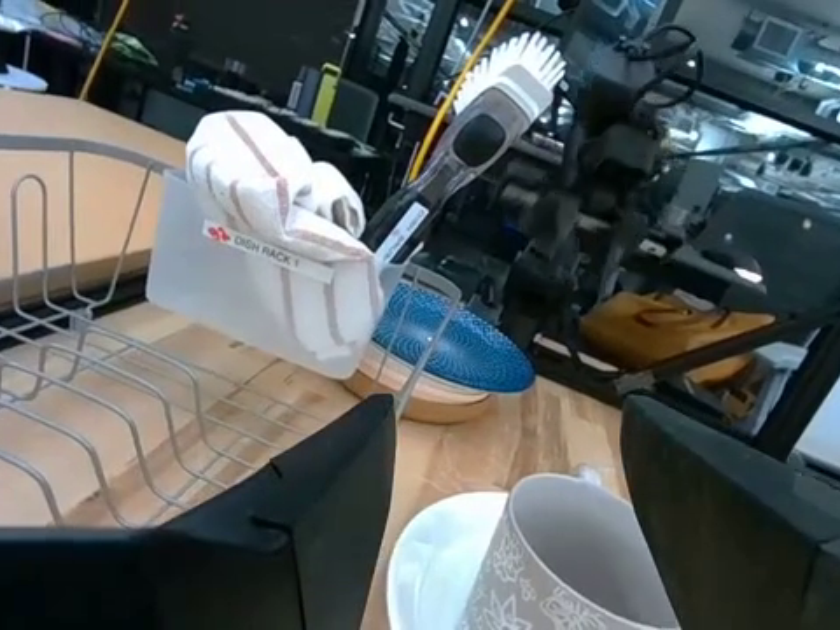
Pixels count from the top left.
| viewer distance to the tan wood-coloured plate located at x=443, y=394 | 0.524 metres |
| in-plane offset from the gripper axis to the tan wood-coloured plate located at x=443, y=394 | left: 0.011 metres, then down: 0.187 metres |
